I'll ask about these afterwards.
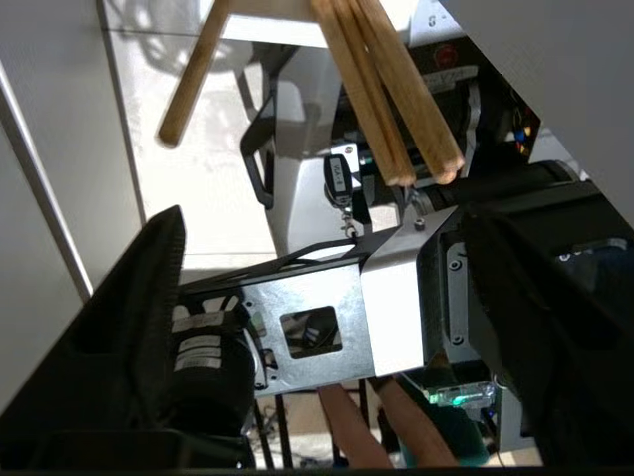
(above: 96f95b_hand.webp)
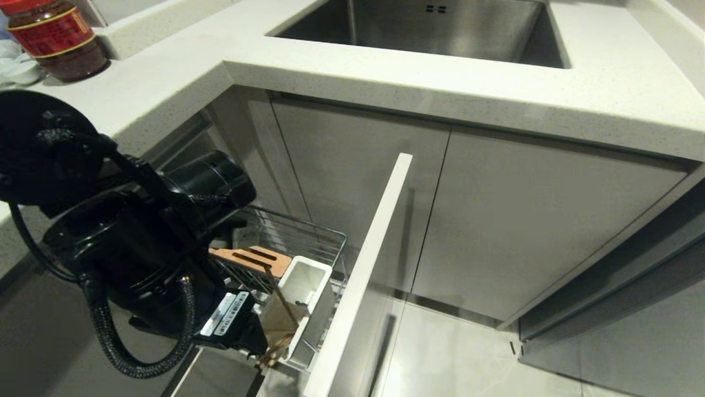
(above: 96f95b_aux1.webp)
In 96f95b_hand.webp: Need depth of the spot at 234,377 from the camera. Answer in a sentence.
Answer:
The camera sees the spot at 234,377 at a depth of 353 millimeters.
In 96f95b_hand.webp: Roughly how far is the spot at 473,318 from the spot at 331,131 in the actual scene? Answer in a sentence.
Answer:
A string stretched from the spot at 473,318 to the spot at 331,131 would measure 311 millimeters.
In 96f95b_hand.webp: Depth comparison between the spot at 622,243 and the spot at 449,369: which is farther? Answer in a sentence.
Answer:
Ranking the spot at 622,243 and the spot at 449,369 by depth, the farther comes out as the spot at 449,369.
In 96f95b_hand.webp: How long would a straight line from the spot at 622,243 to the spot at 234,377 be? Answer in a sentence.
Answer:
A straight line from the spot at 622,243 to the spot at 234,377 would be 326 millimeters long.
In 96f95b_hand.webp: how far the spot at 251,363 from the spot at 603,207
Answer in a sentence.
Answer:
Going straight from the spot at 251,363 to the spot at 603,207 covers 328 millimeters.
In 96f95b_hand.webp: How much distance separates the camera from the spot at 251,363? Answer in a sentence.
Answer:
In camera coordinates, the spot at 251,363 has a depth of 390 millimeters.
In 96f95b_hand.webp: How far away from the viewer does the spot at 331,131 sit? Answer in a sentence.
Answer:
From the lens, the spot at 331,131 is about 593 millimeters away.
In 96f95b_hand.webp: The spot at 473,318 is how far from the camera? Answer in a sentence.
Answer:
The spot at 473,318 is at a depth of 420 millimeters.
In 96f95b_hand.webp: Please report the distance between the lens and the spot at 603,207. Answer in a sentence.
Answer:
In camera coordinates, the spot at 603,207 has a depth of 370 millimeters.
